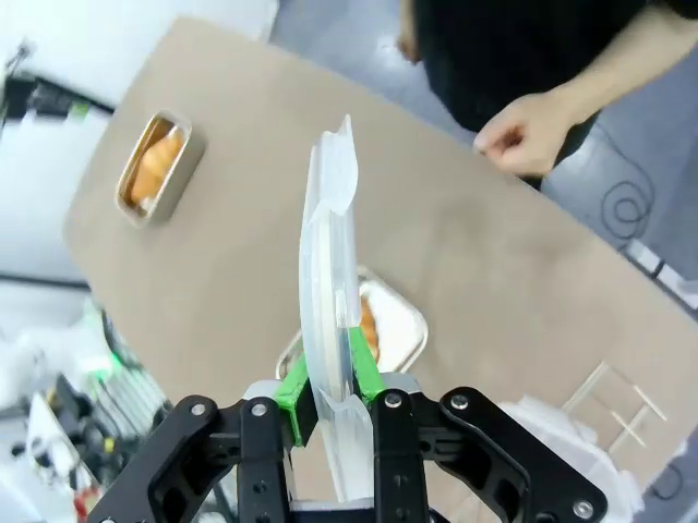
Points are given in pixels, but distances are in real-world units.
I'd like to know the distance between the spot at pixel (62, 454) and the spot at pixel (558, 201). ~1783mm
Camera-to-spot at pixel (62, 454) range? ~867mm
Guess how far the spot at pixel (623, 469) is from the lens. ~370mm
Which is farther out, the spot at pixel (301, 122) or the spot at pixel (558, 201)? the spot at pixel (558, 201)
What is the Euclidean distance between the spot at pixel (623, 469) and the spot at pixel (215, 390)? ~607mm
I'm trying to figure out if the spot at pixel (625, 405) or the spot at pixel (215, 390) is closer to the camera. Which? the spot at pixel (625, 405)
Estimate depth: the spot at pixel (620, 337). ~395mm
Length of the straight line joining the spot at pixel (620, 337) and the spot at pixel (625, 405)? ~88mm
